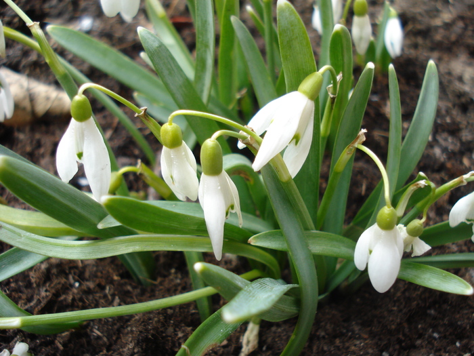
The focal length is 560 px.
I want to know how far the white petal located at column 213, row 211 is from the camera. -> around 12.3 cm
Compute the norm of the vector from the white petal located at column 213, row 211 to the drooping flower head located at column 217, row 194. -> around 0.4 cm
how far away is the strap-shaped leaf located at column 254, row 300 from the camera in this shot -> around 11.8 cm
depth from camera for the surface at column 30, row 279 -> around 18.5 cm
